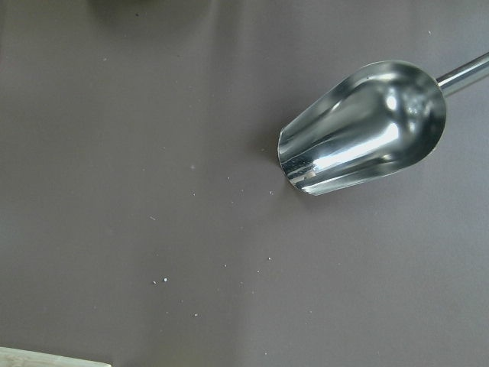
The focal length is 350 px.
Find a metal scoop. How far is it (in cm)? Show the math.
Location: (367, 131)
Endpoints: (371, 64), (402, 168)
Size in pixels = √((402 - 371)² + (168 - 64)²) = 109 px
Actual size ≈ 8.8 cm
Distance = focal length · actual size / size in pixels = 350 · 8.8 / 109 = 28.3 cm
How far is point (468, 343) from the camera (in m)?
0.31
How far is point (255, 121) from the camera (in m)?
0.35
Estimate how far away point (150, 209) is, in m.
0.35
